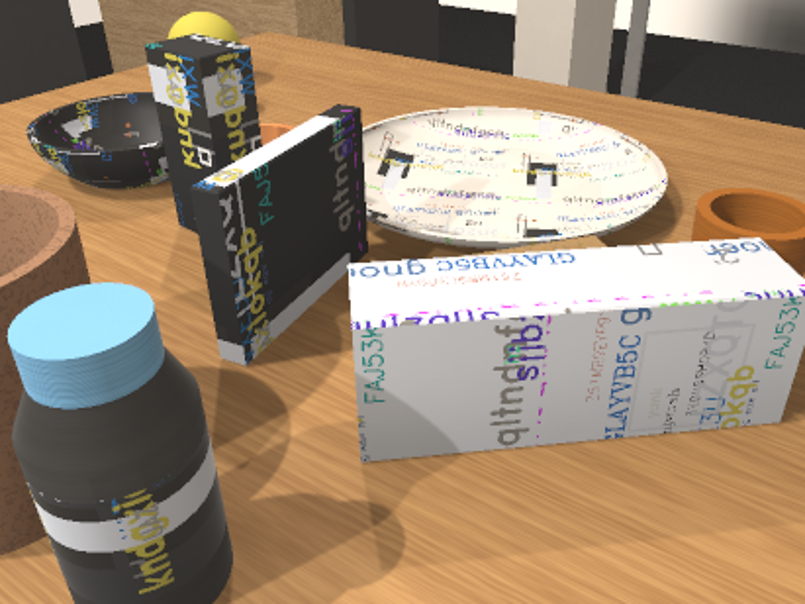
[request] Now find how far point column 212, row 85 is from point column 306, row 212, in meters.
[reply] 0.080 m.
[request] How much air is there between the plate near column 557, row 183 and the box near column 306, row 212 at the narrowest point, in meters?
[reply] 0.004 m.
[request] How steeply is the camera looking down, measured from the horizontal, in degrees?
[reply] 33 deg.
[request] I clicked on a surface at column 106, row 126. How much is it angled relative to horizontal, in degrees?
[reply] 54 deg.
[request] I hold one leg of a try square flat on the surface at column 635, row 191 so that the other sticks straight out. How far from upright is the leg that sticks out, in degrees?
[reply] 23 deg.
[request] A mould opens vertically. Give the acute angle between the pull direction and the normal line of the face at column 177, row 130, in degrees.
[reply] 90 deg.
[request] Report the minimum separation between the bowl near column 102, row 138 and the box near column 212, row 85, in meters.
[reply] 0.033 m.
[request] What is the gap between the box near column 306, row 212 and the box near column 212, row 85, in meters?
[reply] 0.047 m.
